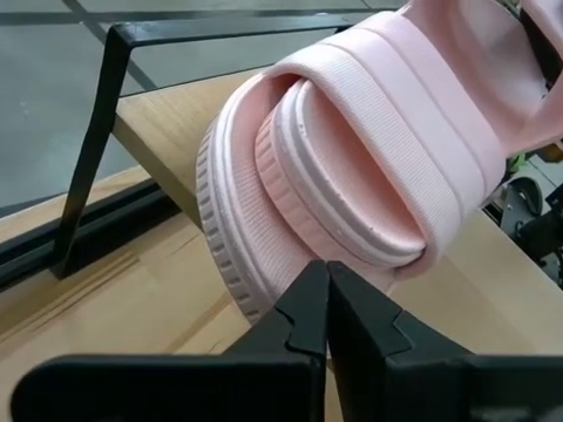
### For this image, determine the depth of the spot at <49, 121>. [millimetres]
1316 millimetres

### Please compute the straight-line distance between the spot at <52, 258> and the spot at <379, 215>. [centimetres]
20.8 centimetres

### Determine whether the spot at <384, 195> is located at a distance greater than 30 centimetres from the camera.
Nope

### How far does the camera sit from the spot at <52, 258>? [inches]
9.3 inches

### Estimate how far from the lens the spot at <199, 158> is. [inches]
5.1 inches

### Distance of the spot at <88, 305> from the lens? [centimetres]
24.7 centimetres

